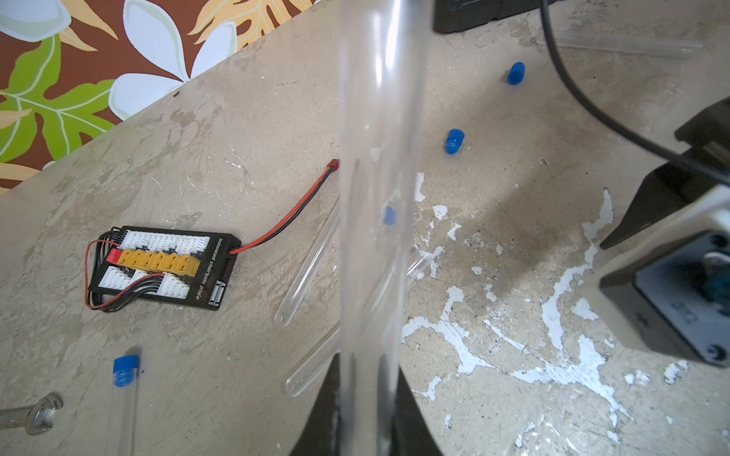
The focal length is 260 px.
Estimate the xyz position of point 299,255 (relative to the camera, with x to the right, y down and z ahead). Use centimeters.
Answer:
(-6.2, 2.8, 24.8)

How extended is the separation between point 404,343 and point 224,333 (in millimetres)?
159

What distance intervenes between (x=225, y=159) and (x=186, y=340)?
197 millimetres

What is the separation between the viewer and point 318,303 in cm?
22.6

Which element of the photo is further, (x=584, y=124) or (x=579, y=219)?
(x=584, y=124)

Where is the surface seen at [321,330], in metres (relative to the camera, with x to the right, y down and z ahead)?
(-0.036, 0.083, 0.216)

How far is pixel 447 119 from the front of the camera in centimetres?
28.9

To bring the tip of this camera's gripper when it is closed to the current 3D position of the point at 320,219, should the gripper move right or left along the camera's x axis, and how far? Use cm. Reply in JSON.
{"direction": "left", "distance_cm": 4.4}

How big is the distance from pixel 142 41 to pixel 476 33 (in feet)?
1.53

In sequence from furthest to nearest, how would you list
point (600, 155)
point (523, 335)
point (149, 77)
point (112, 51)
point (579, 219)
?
point (149, 77) > point (112, 51) > point (600, 155) > point (579, 219) > point (523, 335)

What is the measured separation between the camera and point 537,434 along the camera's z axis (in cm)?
16.8

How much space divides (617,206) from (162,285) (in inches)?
16.21

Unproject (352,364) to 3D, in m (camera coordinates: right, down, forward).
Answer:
(-0.004, 0.045, 0.087)

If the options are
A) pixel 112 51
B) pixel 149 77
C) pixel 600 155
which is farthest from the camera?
pixel 149 77

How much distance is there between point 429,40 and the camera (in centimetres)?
35.3

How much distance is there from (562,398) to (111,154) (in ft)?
1.85

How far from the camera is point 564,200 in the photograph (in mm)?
229

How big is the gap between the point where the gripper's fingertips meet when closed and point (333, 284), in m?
0.14

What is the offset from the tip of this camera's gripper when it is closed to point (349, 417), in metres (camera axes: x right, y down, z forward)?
(-0.004, -0.004, -0.030)

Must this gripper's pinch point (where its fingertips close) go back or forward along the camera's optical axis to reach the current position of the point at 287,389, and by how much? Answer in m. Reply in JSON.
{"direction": "forward", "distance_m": 0.106}

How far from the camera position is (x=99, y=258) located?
10.52 inches

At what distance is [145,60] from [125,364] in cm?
39.5

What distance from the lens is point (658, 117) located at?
24.8 cm

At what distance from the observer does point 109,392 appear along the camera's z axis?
223mm

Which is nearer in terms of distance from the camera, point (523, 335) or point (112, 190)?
point (523, 335)

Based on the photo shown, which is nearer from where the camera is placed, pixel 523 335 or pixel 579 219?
pixel 523 335

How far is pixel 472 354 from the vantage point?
0.19 metres
